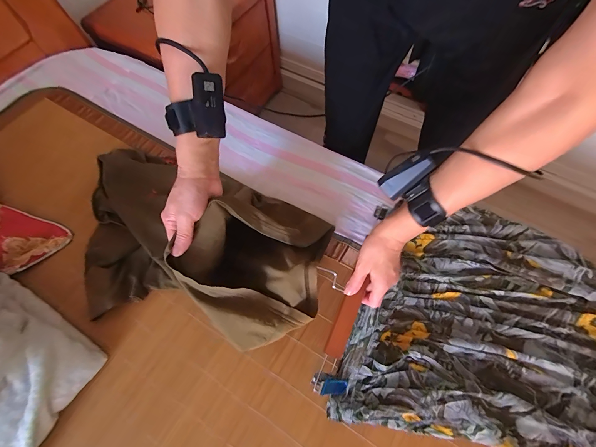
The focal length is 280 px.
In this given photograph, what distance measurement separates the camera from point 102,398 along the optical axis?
1.560 feet

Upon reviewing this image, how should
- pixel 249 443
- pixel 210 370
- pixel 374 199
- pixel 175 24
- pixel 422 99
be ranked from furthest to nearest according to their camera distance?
pixel 422 99 > pixel 374 199 > pixel 210 370 > pixel 249 443 > pixel 175 24

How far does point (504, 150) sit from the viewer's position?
30.4 centimetres

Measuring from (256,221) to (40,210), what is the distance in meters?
0.533

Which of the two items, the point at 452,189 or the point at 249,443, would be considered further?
the point at 249,443

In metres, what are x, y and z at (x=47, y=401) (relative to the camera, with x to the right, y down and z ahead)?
(-0.373, 0.265, 0.424)

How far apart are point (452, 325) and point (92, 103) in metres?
1.013

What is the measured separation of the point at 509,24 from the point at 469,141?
0.272 metres

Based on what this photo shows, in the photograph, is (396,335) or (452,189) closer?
(452,189)

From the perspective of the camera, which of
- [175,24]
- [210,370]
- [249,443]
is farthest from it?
[210,370]

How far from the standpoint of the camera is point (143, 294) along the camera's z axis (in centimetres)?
54.0

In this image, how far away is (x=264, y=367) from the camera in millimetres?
496

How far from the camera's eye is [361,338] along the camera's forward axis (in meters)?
0.479

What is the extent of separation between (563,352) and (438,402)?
23.7 centimetres

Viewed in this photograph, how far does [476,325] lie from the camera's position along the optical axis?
0.495 metres

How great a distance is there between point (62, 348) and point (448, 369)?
2.068 ft

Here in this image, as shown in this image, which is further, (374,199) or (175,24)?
(374,199)

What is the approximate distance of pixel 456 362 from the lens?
1.574 ft

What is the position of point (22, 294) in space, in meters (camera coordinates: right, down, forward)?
(-0.535, 0.139, 0.553)

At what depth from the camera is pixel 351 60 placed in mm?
560

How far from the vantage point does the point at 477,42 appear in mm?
471

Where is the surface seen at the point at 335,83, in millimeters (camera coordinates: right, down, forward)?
(80, -296, 604)

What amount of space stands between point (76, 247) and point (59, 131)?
353 millimetres
